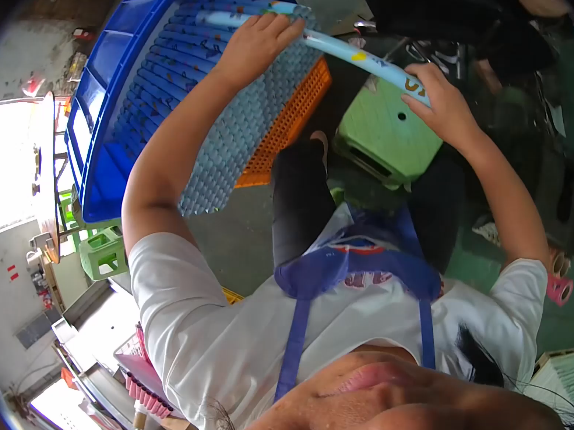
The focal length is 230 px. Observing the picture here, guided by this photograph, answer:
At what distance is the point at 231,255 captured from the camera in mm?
1397

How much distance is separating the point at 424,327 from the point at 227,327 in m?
0.20

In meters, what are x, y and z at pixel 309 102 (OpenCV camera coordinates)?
(0.101, -0.529, 0.966)

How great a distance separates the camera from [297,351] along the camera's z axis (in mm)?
182

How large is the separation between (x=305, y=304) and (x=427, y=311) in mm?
142

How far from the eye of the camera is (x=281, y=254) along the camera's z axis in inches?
22.61

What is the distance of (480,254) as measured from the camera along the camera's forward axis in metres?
0.89

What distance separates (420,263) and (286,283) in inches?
7.55

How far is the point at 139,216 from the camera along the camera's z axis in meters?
0.25

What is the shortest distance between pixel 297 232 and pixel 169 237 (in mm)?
342

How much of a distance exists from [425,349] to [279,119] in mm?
838

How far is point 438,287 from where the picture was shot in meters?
0.23

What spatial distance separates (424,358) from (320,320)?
4.63 inches

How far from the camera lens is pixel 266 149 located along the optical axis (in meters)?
0.90

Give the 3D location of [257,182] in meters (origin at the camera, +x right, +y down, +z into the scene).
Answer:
(-0.141, -0.156, 1.065)

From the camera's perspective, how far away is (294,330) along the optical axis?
20.4 cm

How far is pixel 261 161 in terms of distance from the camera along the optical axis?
93.6 centimetres

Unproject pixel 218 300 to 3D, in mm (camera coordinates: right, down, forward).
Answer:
(-79, 96, 236)
